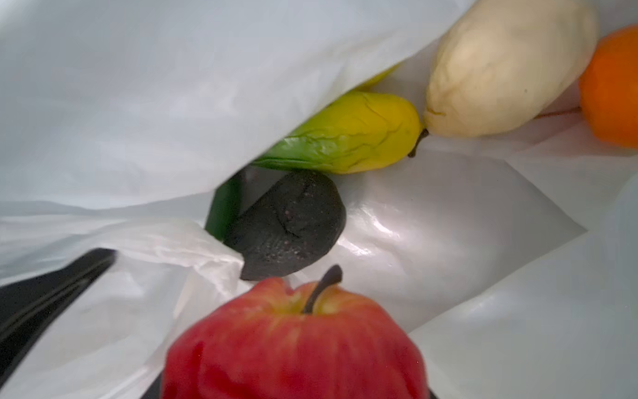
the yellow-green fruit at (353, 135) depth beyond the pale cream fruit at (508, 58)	3.7 cm
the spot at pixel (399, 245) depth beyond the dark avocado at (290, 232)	3.6 cm
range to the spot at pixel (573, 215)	21.1 cm
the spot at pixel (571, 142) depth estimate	21.2 cm
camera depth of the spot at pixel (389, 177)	23.0 cm
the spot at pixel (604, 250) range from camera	20.8 cm
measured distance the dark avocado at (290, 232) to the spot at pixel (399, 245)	8.1 cm
